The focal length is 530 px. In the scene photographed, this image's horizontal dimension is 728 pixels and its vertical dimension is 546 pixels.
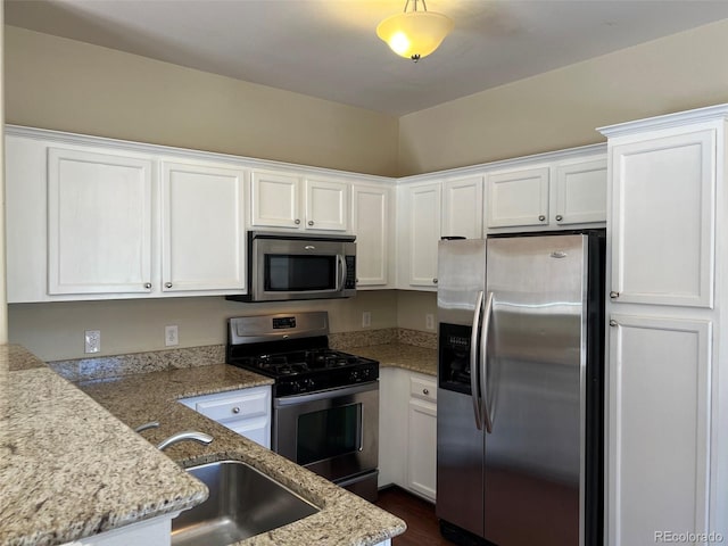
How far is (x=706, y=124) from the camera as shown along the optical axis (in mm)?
2102

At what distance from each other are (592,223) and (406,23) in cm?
144

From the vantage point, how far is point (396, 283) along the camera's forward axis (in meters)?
3.84

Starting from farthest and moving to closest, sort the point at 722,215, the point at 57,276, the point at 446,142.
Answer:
the point at 446,142, the point at 57,276, the point at 722,215

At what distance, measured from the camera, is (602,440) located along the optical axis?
244 centimetres

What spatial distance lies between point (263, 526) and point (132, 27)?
95.8 inches

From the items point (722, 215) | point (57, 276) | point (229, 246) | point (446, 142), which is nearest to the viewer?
point (722, 215)

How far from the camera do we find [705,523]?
6.92 ft

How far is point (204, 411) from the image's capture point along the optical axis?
271 cm

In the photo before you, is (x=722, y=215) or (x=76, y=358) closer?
(x=722, y=215)

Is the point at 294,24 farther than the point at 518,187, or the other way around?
the point at 518,187

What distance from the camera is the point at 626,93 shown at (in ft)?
9.64

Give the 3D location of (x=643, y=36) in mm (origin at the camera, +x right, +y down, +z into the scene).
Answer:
(1460, -1234, 2756)

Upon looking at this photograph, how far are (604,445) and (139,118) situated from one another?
9.85 feet

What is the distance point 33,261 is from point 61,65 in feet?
3.68

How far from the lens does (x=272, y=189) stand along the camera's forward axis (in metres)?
3.20

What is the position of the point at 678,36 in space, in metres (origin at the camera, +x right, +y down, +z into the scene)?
(1.62, -1.22, 2.71)

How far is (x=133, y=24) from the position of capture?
8.56 ft

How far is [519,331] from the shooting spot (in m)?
2.53

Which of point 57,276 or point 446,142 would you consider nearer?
point 57,276

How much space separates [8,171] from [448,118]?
2798mm

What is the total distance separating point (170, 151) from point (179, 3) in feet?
2.40

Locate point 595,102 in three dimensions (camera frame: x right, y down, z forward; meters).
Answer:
(1.35, -0.99, 3.08)
